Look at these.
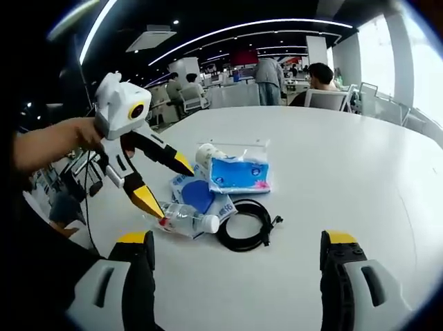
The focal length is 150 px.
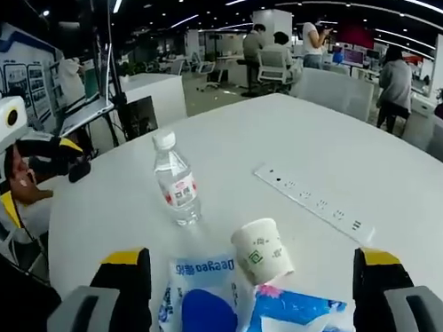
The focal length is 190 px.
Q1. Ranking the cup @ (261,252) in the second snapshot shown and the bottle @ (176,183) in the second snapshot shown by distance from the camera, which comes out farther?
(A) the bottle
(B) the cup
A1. (A) the bottle

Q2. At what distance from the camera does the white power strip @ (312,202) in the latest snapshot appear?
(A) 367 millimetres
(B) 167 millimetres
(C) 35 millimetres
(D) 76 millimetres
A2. (A) 367 millimetres

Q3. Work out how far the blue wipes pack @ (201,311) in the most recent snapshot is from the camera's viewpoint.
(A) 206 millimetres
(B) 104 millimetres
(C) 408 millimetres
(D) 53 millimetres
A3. (A) 206 millimetres

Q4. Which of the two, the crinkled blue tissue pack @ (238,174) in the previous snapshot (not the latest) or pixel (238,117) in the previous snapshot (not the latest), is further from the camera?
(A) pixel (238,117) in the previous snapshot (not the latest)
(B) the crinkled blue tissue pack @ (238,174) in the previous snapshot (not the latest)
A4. (A) pixel (238,117) in the previous snapshot (not the latest)

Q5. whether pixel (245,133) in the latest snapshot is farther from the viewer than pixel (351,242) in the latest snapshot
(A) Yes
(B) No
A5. (A) Yes

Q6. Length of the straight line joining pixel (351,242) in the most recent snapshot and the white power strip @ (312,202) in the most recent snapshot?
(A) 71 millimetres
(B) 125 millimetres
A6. (B) 125 millimetres

